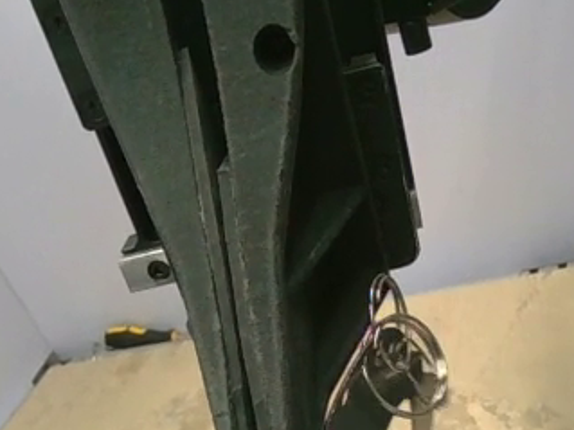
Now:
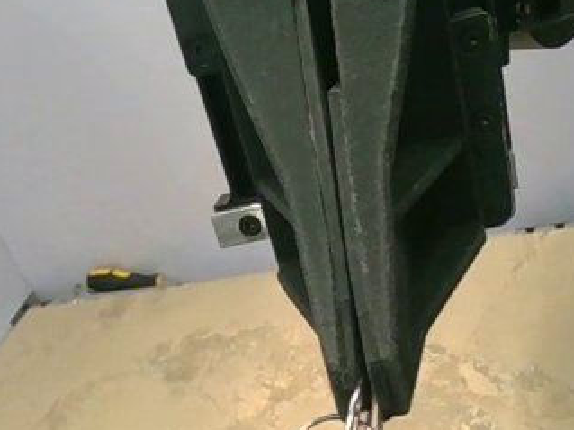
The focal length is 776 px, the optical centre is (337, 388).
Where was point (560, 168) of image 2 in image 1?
[558, 209]
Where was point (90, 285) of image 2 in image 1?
[108, 342]
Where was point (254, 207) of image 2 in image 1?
moved
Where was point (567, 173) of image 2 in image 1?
[565, 213]
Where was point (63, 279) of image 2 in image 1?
[82, 338]
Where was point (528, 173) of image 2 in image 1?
[528, 216]
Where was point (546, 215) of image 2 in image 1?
[548, 255]
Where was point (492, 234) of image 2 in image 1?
[496, 277]
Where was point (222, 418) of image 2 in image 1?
out of view
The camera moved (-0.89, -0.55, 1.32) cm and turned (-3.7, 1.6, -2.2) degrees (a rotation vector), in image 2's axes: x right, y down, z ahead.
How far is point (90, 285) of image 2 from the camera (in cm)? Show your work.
Match in image 1: (108, 342)
Lens distortion: small
Corrected for the turn = (108, 342) rotated by (3.7, -1.6, 2.2) degrees = (86, 281)
Disparity in x = 86 - 90 = -4 px, too small to triangulate
Estimated depth ≈ 100.2 cm
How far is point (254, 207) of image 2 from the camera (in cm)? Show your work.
Match in image 1: it moved, so can't triangulate
Estimated depth ≈ 20.4 cm
